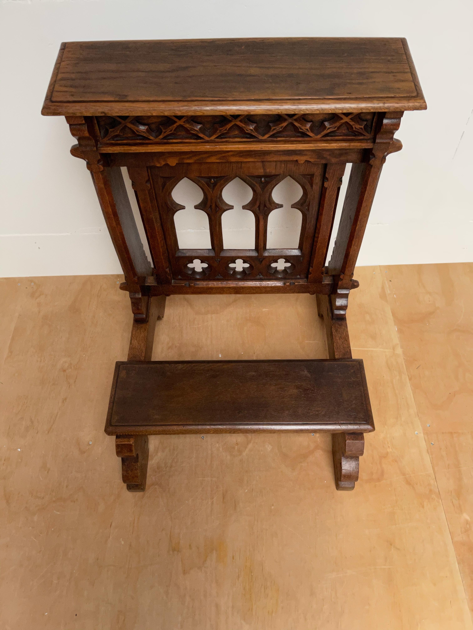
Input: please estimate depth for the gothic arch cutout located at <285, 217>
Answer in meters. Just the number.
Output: 1.764
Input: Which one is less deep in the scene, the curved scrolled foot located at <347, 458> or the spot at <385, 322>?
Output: curved scrolled foot located at <347, 458>
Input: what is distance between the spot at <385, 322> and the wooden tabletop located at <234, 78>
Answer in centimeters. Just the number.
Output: 83.2
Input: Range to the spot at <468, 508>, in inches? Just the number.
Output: 60.9
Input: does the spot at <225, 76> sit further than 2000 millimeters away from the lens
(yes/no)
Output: No.
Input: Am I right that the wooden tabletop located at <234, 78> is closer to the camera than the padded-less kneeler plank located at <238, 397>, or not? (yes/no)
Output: Yes.
